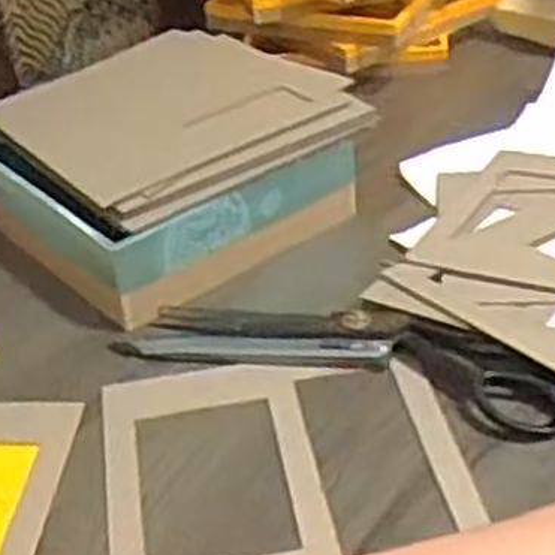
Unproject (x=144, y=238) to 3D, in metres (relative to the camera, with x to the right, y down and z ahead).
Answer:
(-0.074, -0.022, 0.594)

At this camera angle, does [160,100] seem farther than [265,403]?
Yes

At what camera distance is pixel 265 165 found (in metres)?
0.64

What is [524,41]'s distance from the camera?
90.5 cm

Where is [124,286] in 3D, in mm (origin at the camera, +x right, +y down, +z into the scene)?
(-87, 5, 604)

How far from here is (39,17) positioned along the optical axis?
0.80 m

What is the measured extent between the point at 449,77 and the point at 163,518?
510 millimetres

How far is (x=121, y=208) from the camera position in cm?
60.2

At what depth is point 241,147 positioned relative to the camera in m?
0.65

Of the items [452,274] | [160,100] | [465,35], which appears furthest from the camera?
[465,35]

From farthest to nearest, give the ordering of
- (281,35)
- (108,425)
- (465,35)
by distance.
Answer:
(465,35) → (281,35) → (108,425)

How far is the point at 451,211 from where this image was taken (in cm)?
69.9

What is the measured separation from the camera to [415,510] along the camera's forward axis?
0.49 m

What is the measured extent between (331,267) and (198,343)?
0.14m

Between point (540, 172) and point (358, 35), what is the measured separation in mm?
195

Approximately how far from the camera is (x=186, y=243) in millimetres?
616

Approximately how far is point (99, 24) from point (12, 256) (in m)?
0.24

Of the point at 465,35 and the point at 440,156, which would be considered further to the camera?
the point at 465,35

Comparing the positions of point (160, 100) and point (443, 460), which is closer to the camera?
point (443, 460)

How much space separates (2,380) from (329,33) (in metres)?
0.40

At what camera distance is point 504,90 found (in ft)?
2.87

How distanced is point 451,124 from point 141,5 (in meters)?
0.27

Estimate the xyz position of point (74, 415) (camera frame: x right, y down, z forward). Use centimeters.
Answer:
(-10.8, 7.3, 56.3)
